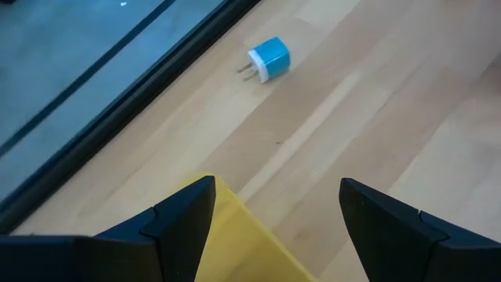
To grasp the blue plug block, what opening width is needed? A rough figure will do.
Answer: About 4 centimeters
